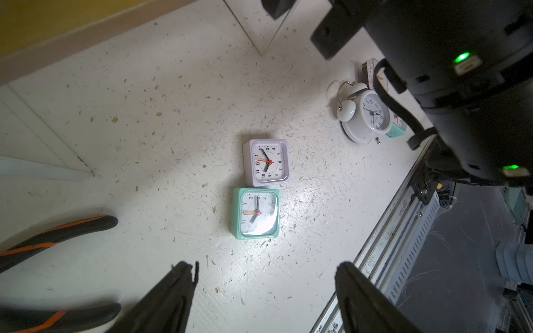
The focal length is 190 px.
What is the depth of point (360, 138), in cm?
34.3
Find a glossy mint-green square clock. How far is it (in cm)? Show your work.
Pixel: (256, 202)
Endpoints: (231, 213), (279, 214)
Apparent size = sqrt((279 - 231)^2 + (214 - 213)^2) = 48 px
Actual size ≈ 6.2 cm
Distance from the camera = focal length * actual size / apparent size = 190 * 6.2 / 48 = 24.5 cm
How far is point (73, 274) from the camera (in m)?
0.180
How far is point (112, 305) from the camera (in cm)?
18.3
